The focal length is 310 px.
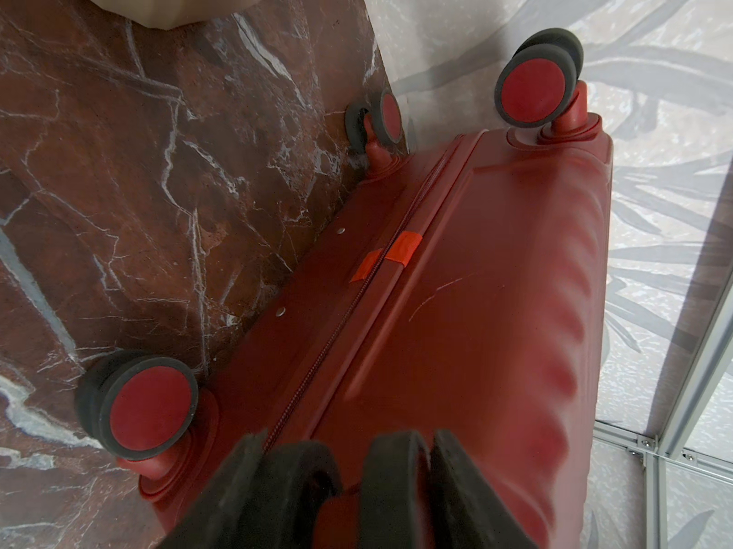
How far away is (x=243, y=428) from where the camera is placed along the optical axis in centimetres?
18.4

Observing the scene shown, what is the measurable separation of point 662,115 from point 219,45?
1.477ft

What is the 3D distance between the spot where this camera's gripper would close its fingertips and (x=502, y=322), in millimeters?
114

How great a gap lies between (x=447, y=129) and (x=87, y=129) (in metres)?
0.42

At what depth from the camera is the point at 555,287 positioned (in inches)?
7.30

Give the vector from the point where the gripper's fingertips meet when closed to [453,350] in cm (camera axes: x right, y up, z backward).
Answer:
(5.2, 1.2, -7.4)

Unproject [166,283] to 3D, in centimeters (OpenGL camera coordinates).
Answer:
(-15.0, -0.7, -22.0)

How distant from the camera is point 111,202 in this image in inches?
7.45

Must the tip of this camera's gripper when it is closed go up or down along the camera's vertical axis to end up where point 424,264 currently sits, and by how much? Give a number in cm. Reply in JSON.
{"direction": "up", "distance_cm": 5.6}

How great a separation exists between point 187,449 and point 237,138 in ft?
0.73

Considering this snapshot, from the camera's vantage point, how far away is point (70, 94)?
17.0 cm

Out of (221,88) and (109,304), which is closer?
(109,304)

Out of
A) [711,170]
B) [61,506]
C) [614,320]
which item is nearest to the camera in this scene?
[61,506]

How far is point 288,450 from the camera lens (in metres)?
0.07

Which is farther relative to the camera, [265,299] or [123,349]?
[265,299]

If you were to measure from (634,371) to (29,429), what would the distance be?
85.3 centimetres

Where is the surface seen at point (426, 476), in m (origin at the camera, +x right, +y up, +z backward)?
(0.014, -0.044, -0.072)

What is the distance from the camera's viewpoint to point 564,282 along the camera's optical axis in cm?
18.9

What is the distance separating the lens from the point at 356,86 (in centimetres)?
37.3

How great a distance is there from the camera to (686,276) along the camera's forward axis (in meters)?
0.46

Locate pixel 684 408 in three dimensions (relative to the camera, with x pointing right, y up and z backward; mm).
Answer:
(552, -219, -575)

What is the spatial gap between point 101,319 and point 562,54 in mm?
368

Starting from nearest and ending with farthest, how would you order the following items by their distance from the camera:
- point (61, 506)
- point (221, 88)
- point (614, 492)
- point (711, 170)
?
point (61, 506) → point (221, 88) → point (711, 170) → point (614, 492)

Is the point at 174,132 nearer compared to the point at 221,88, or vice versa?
the point at 174,132

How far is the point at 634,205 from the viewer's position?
427 millimetres

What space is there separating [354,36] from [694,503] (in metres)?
1.00

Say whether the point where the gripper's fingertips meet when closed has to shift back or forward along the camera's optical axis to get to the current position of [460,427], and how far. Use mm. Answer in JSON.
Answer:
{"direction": "forward", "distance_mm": 48}
